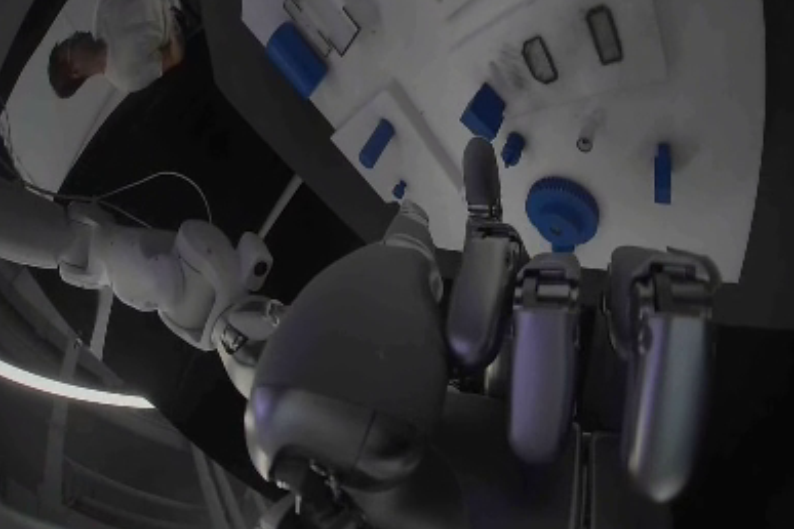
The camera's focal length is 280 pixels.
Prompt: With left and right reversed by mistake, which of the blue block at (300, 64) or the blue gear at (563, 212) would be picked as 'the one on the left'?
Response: the blue gear

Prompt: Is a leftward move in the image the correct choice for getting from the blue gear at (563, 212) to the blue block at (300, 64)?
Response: yes

